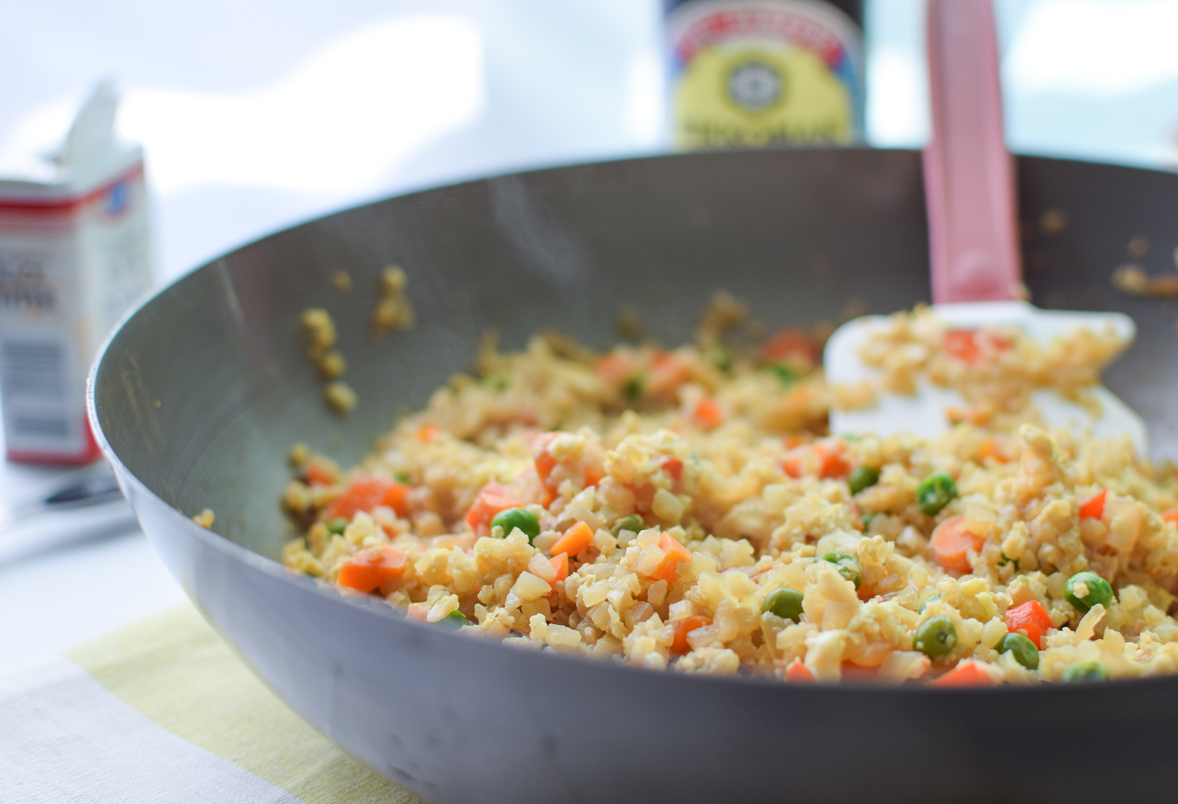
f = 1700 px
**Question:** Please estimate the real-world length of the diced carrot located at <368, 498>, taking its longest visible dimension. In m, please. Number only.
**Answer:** 0.017

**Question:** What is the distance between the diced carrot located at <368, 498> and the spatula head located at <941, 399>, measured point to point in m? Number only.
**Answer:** 0.129

